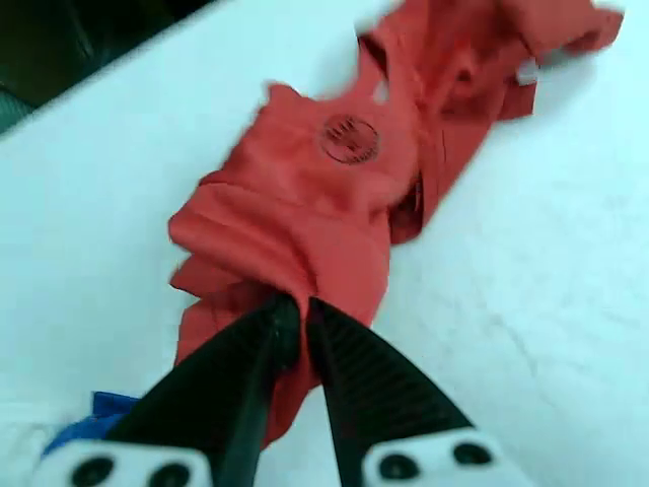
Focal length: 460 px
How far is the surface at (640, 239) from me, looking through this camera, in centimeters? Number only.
27.6

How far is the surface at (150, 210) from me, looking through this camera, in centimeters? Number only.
34.4

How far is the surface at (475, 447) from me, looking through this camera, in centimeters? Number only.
7.7

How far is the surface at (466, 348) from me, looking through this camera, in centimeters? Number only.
28.6

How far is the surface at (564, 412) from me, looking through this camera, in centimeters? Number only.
27.0

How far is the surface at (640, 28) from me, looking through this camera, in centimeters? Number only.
29.4

